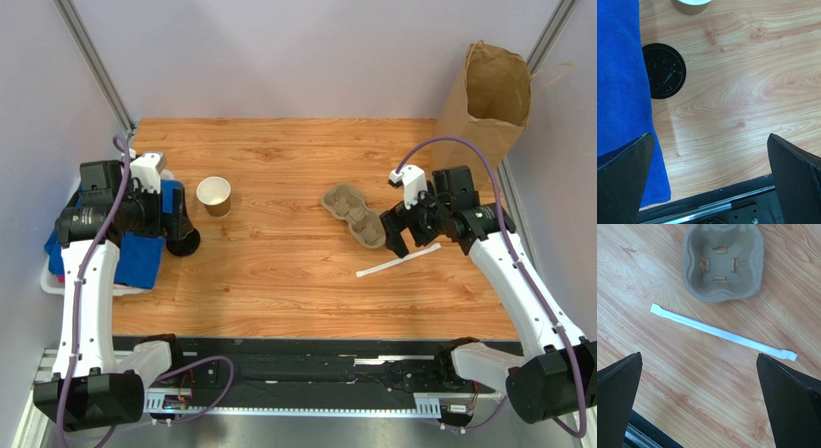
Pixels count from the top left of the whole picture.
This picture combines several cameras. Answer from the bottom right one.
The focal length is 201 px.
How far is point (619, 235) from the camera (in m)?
0.292
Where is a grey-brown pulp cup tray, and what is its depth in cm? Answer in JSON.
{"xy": [723, 261], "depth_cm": 29.4}
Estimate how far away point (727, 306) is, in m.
0.308
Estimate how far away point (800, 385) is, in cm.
8.5
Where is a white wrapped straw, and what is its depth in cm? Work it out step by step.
Location: (723, 332)
Edges: (651, 308), (796, 358)
Size in pixels = √((796 − 651)² + (358 − 308)²) = 153 px
Actual size ≈ 24.0 cm
Depth = focal length × actual size ÷ size in pixels = 201 × 24.0 ÷ 153 = 31.5 cm
